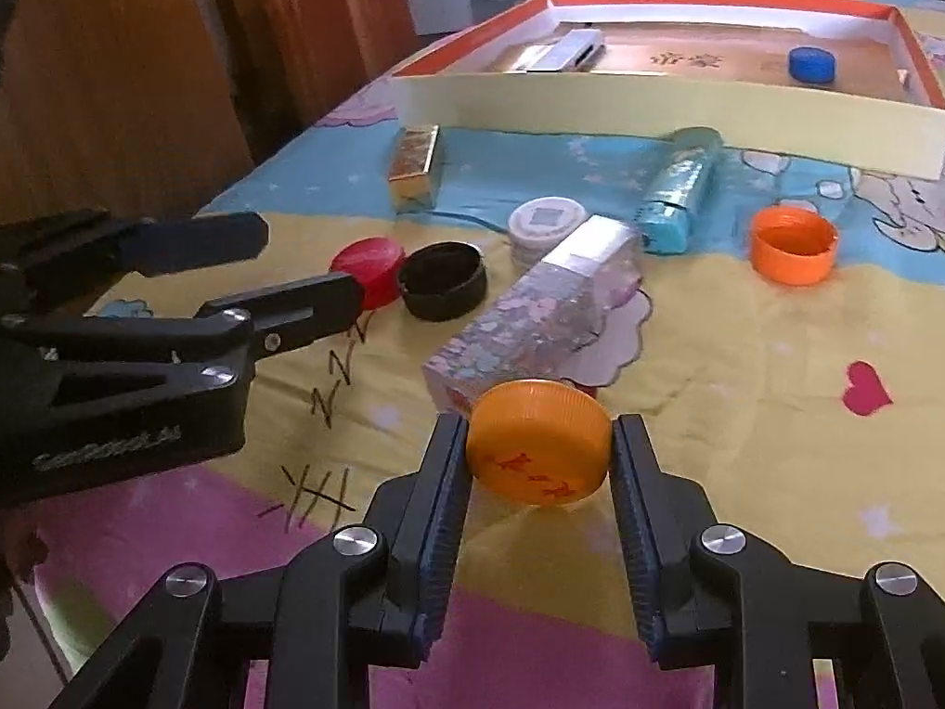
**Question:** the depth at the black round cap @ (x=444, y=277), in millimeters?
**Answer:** 193

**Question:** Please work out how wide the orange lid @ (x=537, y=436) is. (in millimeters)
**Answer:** 28

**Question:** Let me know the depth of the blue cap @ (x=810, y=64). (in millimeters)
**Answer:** 293

